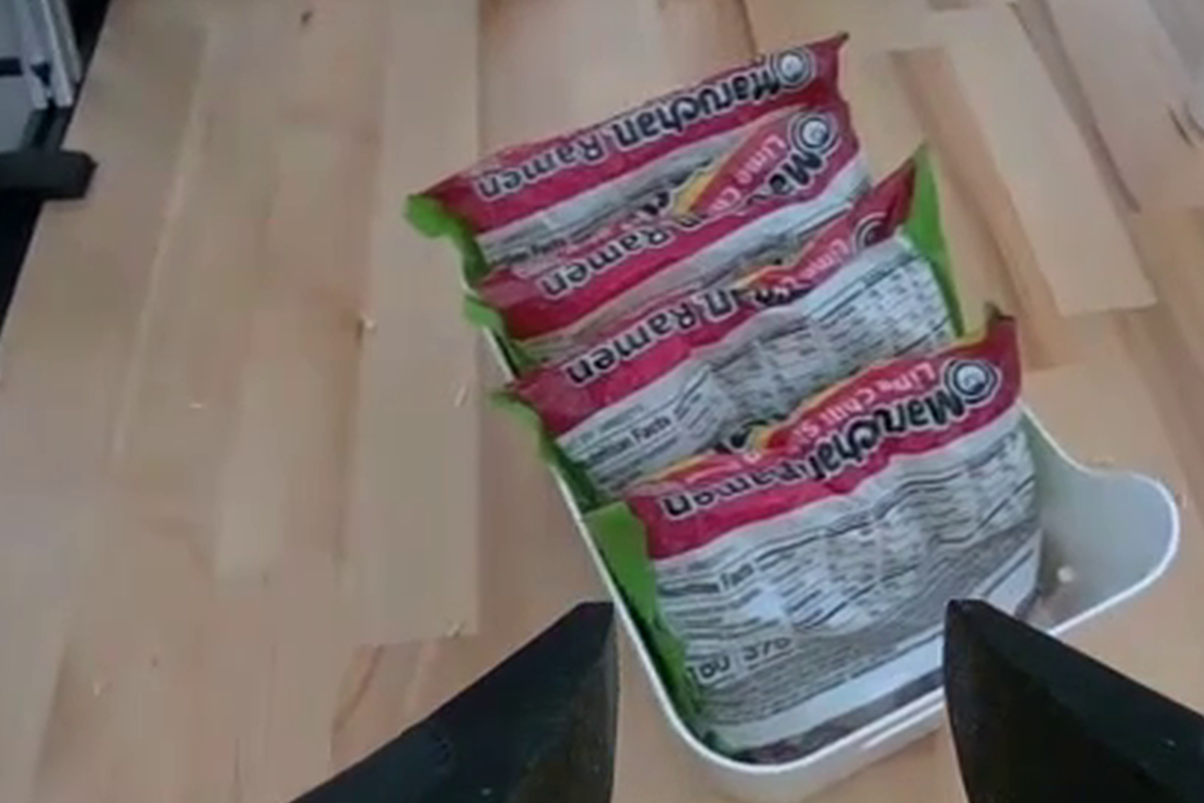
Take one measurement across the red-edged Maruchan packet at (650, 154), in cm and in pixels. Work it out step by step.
Physical span ≈ 12.6 cm
Endpoints: (439, 232), (835, 87)
Span in pixels = √((835 − 439)² + (232 − 87)²) = 422 px
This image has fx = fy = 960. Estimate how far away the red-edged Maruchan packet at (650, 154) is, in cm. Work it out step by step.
Distance from the camera = focal length × physical span / span in pixels = 960 × 12.6 / 422 = 28.7 cm
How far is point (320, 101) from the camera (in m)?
0.456
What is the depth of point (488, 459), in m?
0.348
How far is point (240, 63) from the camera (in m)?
0.474
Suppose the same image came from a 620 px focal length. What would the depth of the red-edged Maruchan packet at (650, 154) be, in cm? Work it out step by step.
Distance from the camera = focal length × physical span / span in pixels = 620 × 12.6 / 422 = 18.5 cm
